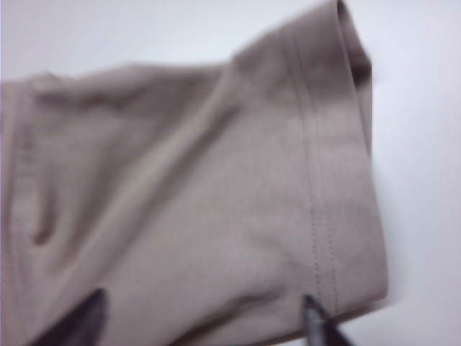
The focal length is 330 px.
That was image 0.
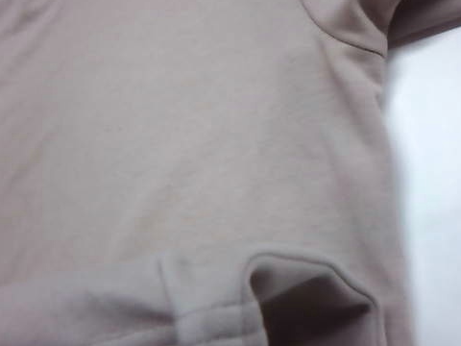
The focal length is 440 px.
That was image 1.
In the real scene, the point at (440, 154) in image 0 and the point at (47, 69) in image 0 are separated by two hundred forty-eight millimetres, point to point.
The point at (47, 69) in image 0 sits two hundred thirty-three millimetres from the camera.
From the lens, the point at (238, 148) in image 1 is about two hundred millimetres away.
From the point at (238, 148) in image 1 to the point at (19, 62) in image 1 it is two hundred fifty millimetres.
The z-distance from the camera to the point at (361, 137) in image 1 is one hundred sixty-three millimetres.
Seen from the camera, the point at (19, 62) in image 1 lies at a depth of three hundred sixty-two millimetres.
